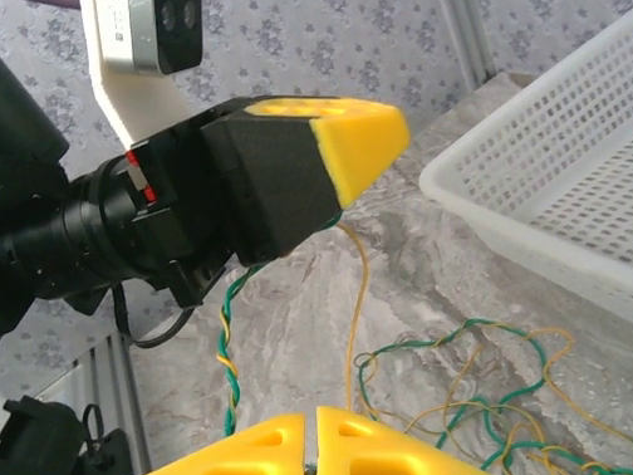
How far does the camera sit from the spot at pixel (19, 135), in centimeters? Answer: 20.5 cm
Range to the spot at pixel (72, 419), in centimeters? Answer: 41.6 cm
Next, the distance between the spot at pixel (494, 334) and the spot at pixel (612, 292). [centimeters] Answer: 10.9 cm
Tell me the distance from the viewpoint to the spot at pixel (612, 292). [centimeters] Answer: 33.9 cm
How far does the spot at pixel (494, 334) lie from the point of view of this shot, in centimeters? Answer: 42.4 cm
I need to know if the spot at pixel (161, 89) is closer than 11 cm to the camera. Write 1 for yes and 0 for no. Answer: 0
